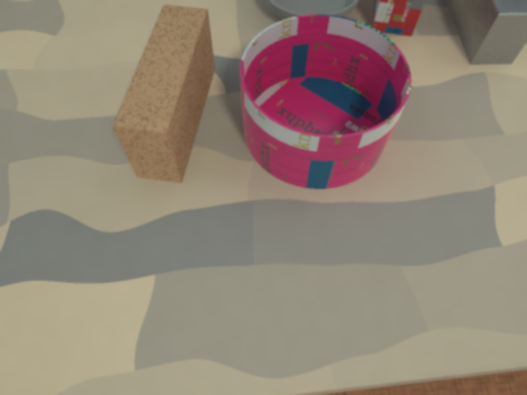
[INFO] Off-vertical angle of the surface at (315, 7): 90 deg
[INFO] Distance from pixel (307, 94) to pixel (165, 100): 4.5 inches
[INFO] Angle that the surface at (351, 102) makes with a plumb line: 90 deg
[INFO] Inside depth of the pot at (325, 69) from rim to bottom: 2.1 inches
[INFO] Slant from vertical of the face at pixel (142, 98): 90 deg
